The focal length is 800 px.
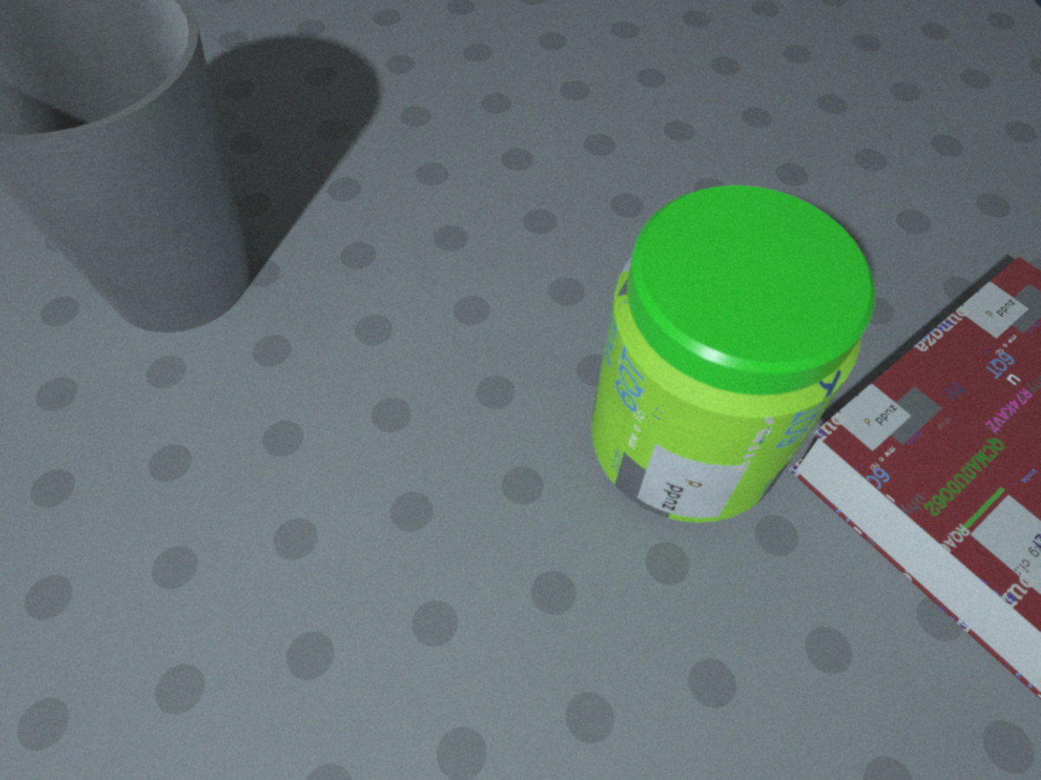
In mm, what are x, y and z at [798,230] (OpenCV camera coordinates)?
(79, -45, 228)

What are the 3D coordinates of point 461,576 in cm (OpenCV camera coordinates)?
(-2.0, 6.5, 27.8)

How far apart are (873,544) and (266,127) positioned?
329 mm

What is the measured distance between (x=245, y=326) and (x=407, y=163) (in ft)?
0.37

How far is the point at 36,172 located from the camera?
0.24 meters

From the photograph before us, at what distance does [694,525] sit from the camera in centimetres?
28.9

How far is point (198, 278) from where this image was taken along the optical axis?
1.008 ft

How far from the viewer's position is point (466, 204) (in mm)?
370

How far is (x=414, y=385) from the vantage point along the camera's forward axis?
318 mm

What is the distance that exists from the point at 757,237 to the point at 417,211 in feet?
0.61

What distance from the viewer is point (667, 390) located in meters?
0.22

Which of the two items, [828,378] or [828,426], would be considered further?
[828,426]

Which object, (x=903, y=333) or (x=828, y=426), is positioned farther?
(x=903, y=333)

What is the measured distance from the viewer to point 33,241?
0.35 m

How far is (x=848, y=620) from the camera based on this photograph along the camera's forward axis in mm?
272

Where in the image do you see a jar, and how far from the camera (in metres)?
[725,348], 0.206 metres

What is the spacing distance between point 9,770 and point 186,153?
0.20 metres

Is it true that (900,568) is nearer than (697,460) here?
No
